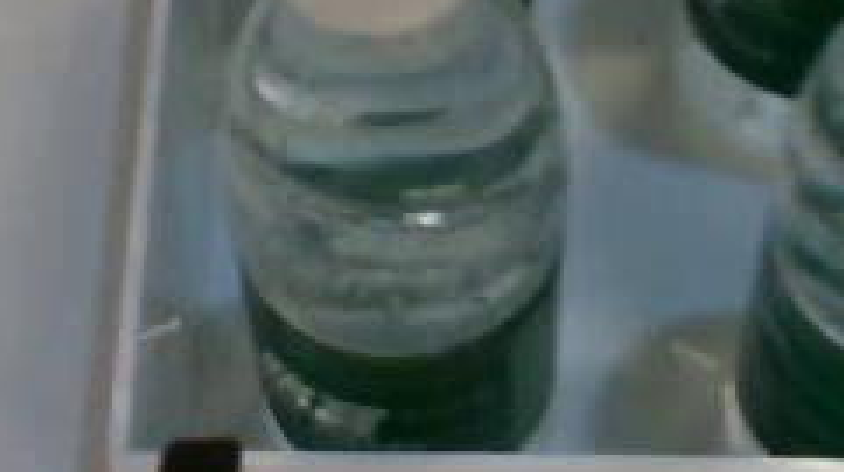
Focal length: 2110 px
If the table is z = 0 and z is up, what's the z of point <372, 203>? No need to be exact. Its height is 136mm.
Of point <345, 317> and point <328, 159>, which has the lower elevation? Point <345, 317> is lower.
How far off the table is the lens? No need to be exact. The camera is at 426mm.
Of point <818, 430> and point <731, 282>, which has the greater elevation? It's point <818, 430>.
